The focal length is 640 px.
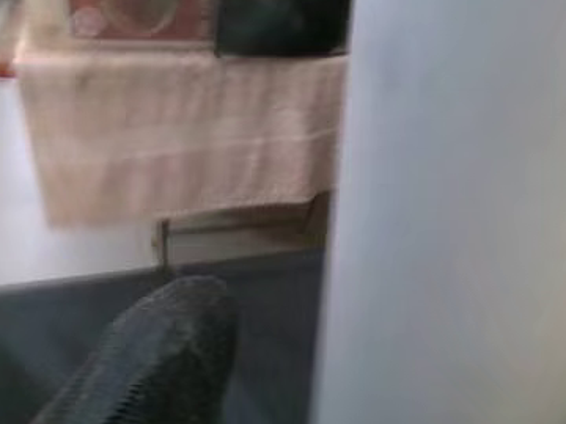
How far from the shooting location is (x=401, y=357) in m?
0.060

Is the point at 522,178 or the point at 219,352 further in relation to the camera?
the point at 219,352

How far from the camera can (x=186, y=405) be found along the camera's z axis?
2.88 inches

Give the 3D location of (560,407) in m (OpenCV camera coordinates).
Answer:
(0.027, 0.019, 0.059)

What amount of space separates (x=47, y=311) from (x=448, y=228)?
357 mm

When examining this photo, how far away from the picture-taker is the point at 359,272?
60 mm

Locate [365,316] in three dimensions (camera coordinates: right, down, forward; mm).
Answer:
(8, 10, 60)

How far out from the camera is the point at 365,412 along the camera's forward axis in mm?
64

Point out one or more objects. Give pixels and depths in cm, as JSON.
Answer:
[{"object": "leg", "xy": [514, 171], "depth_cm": 5.1}]

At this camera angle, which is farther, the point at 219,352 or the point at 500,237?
the point at 219,352

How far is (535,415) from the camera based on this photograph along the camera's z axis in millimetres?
60

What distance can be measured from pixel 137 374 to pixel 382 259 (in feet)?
0.099

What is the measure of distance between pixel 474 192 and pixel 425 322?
0.013m

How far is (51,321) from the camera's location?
365mm

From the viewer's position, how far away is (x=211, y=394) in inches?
3.11

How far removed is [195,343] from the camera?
0.076 meters
